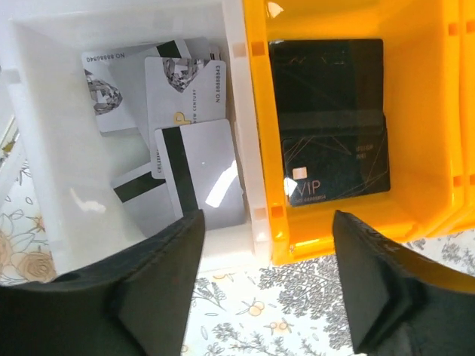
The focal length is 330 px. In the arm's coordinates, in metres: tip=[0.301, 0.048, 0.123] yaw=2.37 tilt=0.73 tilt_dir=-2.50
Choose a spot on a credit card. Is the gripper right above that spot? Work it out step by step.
Credit card: at (199, 164)
Going straight down, the gripper lands at: (261, 200)
Offset right in the image ≈ -0.041 m
Offset up in the image ≈ 0.013 m
Image right, in the arm's axes = (cos(yaw), sin(yaw)) = (cos(2.37), sin(2.37)) = (-0.717, 0.697)
Image up, in the arm's axes = (-sin(yaw), cos(yaw)) = (-0.697, -0.717)
Move = offset right × image right + offset up × image up = -0.041 × (-0.717, 0.697) + 0.013 × (-0.697, -0.717) = (0.020, -0.038) m
Target = tip + move = (0.301, 0.048) + (0.020, -0.038) = (0.321, 0.010) m
Distance to move = √(0.020² + (-0.038)²) = 0.043 m
Lined up (within 0.02 m)? 0.043 ≥ 0.02, so no
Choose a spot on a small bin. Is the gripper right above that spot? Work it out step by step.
Small bin: at (412, 20)
Going straight down, the gripper lands at: (261, 200)
Offset right in the image ≈ 0.103 m
Offset up in the image ≈ 0.111 m
Image right, in the arm's axes = (cos(yaw), sin(yaw)) = (cos(2.37), sin(2.37)) = (-0.717, 0.697)
Image up, in the arm's axes = (-sin(yaw), cos(yaw)) = (-0.697, -0.717)
Move = offset right × image right + offset up × image up = 0.103 × (-0.717, 0.697) + 0.111 × (-0.697, -0.717) = (-0.151, -0.008) m
Target = tip + move = (0.301, 0.048) + (-0.151, -0.008) = (0.150, 0.040) m
Distance to move = √((-0.151)² + (-0.008)²) = 0.151 m
Lined up (within 0.02 m)? 0.151 ≥ 0.02, so no
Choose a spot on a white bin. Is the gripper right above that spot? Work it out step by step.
White bin: at (48, 27)
Going straight down, the gripper lands at: (261, 200)
Offset right in the image ≈ -0.118 m
Offset up in the image ≈ 0.097 m
Image right, in the arm's axes = (cos(yaw), sin(yaw)) = (cos(2.37), sin(2.37)) = (-0.717, 0.697)
Image up, in the arm's axes = (-sin(yaw), cos(yaw)) = (-0.697, -0.717)
Move = offset right × image right + offset up × image up = -0.118 × (-0.717, 0.697) + 0.097 × (-0.697, -0.717) = (0.017, -0.152) m
Target = tip + move = (0.301, 0.048) + (0.017, -0.152) = (0.318, -0.104) m
Distance to move = √(0.017² + (-0.152)²) = 0.153 m
Lined up (within 0.02 m)? 0.153 ≥ 0.02, so no
